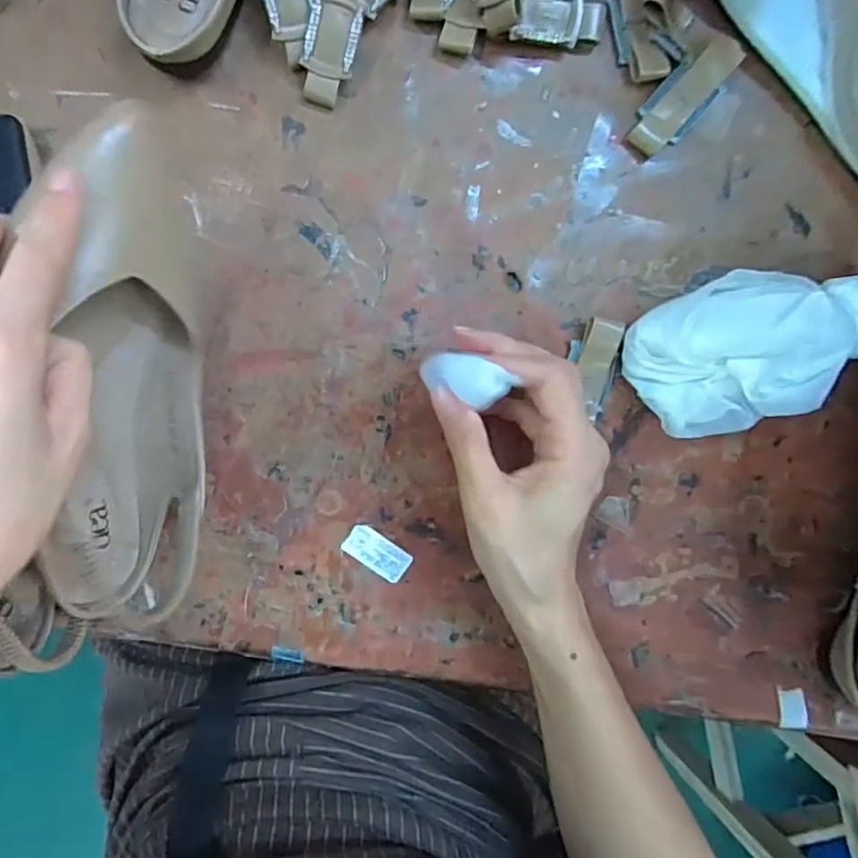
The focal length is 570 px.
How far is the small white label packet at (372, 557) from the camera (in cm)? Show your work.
Edge pixels: (348, 534), (405, 573)
Actual size ~ 4.1 cm
Size in the image = sqrt((405 - 348)**2 + (573 - 534)**2) = 69 px
Distance = focal length * actual size / size in the image = 570 * 4.1 / 69 = 33.9 cm
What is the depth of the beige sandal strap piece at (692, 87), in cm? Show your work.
Edge pixels: (734, 38), (635, 150)
Actual size ~ 8.3 cm
Size in the image = sqrt((734 - 635)**2 + (150 - 38)**2) = 149 px
Distance = focal length * actual size / size in the image = 570 * 8.3 / 149 = 31.8 cm
